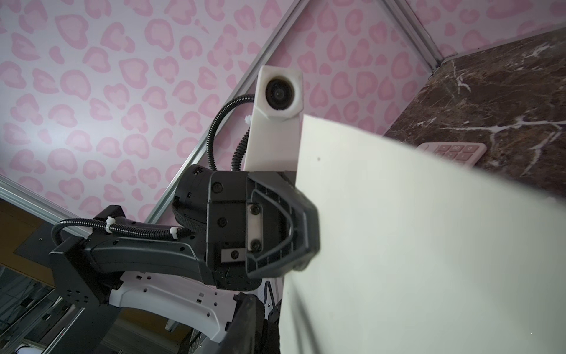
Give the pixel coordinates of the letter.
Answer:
(429, 245)

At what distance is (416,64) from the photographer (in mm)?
612

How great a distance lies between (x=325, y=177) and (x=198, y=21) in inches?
25.37

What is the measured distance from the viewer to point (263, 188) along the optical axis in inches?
4.73

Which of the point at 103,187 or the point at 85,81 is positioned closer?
the point at 85,81

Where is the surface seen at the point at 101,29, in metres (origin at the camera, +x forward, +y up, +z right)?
(0.504, 0.353, -0.458)

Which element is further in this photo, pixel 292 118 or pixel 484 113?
pixel 484 113

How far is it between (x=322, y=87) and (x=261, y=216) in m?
0.567

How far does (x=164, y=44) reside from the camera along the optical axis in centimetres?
52.8

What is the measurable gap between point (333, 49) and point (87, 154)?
2.513ft

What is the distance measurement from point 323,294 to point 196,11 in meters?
0.674

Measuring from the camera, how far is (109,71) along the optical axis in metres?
0.529

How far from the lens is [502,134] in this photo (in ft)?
1.035

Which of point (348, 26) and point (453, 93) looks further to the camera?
point (348, 26)

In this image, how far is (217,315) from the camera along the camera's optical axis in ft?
1.125

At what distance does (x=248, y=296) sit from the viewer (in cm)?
39.7

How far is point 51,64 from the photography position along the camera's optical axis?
1.669ft

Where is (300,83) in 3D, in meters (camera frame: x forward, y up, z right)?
(0.147, 0.065, 0.014)
